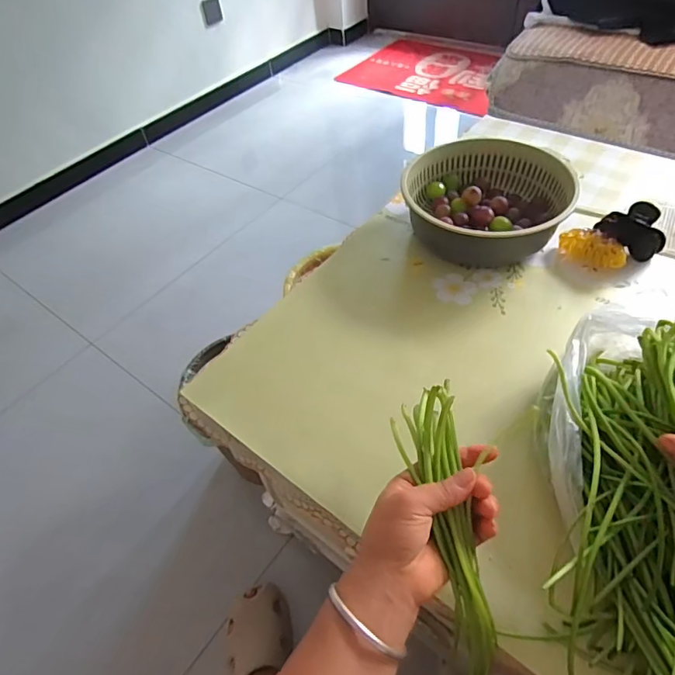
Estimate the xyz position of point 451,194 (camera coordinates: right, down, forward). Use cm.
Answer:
(16.9, -21.3, 68.4)

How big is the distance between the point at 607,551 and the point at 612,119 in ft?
3.628

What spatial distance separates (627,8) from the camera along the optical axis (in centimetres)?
125.6

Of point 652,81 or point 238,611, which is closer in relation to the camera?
point 238,611

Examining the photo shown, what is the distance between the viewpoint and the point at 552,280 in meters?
0.591

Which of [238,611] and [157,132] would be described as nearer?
[238,611]

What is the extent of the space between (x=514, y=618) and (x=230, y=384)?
1.165 feet

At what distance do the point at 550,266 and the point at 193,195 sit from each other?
146.5 centimetres

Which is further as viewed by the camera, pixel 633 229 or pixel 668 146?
pixel 668 146

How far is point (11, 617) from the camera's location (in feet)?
3.745

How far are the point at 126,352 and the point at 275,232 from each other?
73.0cm

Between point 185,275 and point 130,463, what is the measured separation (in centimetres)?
62.9

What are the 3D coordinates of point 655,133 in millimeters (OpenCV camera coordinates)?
(728, -469, 1053)

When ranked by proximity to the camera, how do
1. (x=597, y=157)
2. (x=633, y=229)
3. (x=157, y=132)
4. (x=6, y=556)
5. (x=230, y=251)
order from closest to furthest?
(x=633, y=229), (x=597, y=157), (x=6, y=556), (x=230, y=251), (x=157, y=132)

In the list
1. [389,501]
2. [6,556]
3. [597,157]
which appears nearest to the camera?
[389,501]

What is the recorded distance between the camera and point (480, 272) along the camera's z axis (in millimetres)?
606

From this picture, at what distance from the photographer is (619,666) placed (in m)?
0.329

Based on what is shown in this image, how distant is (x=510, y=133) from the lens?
838 millimetres

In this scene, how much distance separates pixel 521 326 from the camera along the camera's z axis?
547mm

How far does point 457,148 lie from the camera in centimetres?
69.5

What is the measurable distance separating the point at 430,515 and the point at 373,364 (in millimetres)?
231

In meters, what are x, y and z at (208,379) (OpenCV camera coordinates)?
(-0.150, 0.048, 0.535)

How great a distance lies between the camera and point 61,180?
1.580 metres
